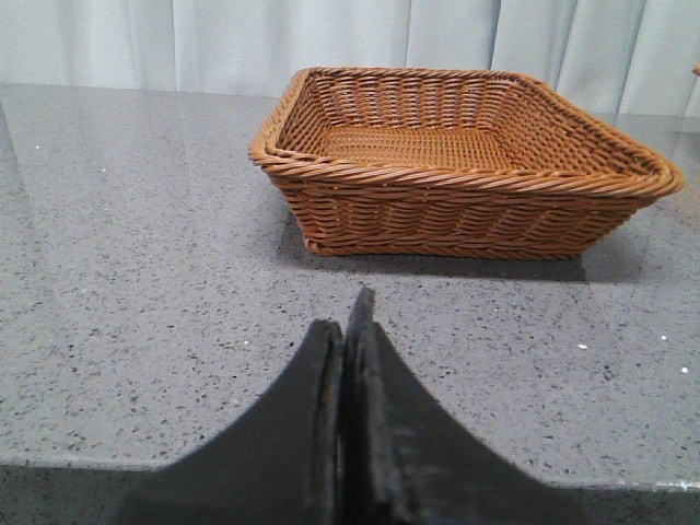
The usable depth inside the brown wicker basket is 2.2 inches.
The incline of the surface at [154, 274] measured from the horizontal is 0°.
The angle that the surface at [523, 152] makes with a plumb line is 27°.
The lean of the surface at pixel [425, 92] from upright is 16°.
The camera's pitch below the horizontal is 28°.
